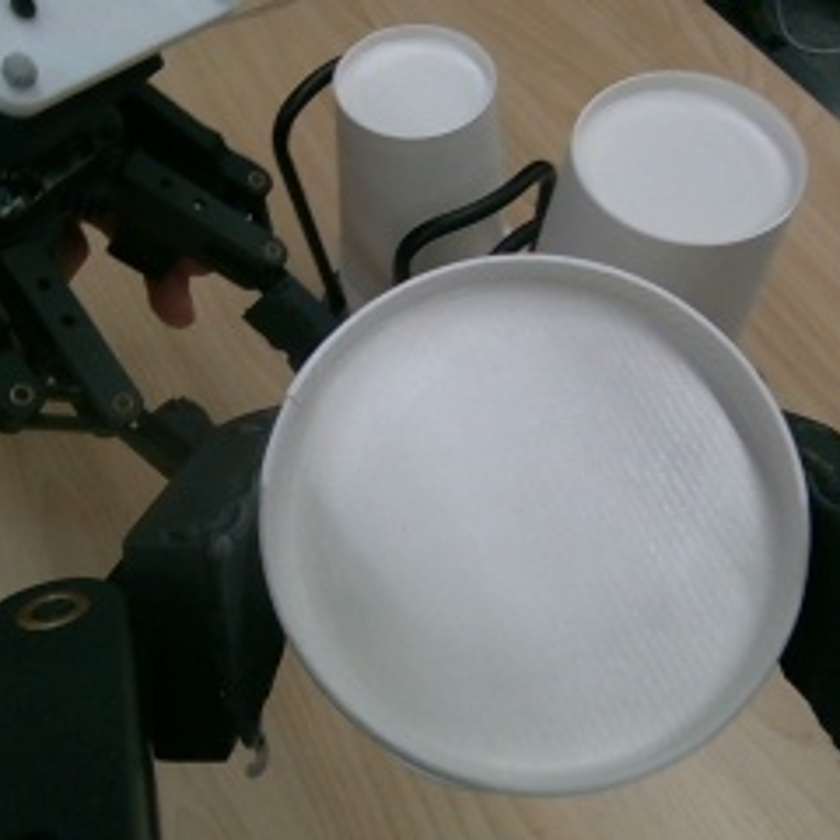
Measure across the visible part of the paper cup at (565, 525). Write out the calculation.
True size ≈ 5.2 cm
Edge pixels: (260, 525), (806, 525)
Size in the image = 806 - 260 = 546 px
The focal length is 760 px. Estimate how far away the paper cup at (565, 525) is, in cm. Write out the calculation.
Depth = focal length · true size / size in the image = 760 · 5.2 / 546 = 7.2 cm
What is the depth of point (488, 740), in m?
0.07
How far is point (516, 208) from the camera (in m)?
0.42
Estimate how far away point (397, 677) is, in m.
0.07
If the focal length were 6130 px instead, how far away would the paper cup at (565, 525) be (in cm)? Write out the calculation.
Depth = focal length · true size / size in the image = 6130 · 5.2 / 546 = 58.4 cm
